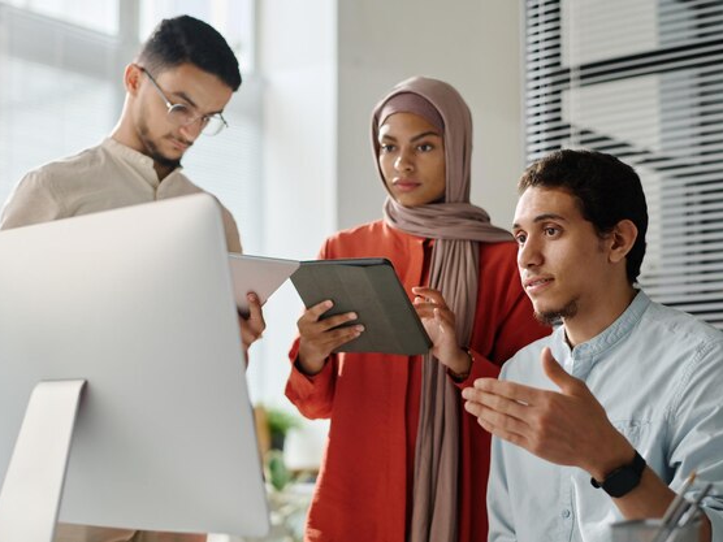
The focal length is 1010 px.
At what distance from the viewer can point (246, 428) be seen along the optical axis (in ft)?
3.30

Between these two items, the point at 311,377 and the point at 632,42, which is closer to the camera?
the point at 311,377

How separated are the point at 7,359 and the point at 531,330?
1.07 meters

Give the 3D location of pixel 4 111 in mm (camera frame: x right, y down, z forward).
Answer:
(-1442, -646, 4083)

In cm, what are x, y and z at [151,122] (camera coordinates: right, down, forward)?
(-41, -29, 195)

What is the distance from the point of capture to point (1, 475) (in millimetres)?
1242

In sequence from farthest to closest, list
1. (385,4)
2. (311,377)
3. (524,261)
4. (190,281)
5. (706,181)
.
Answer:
(385,4)
(706,181)
(311,377)
(524,261)
(190,281)

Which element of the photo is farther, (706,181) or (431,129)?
(706,181)

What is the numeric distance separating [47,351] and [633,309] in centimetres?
93

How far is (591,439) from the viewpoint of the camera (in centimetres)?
120

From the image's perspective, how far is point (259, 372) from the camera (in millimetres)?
4971

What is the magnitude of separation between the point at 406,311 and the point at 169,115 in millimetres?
624

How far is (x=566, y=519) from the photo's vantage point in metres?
1.59

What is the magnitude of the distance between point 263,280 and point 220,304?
516 mm

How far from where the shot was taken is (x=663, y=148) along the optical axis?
3299mm

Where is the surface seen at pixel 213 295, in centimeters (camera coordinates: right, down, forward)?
(-15, 2, 102)

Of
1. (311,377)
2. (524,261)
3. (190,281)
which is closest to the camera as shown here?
(190,281)

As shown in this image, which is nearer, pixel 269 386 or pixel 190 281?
pixel 190 281

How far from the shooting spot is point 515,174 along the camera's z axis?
352 cm

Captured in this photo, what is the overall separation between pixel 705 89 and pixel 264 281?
7.26ft

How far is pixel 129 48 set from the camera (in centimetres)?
461

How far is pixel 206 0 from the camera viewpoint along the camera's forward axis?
5115 mm

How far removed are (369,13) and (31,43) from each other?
4.75ft
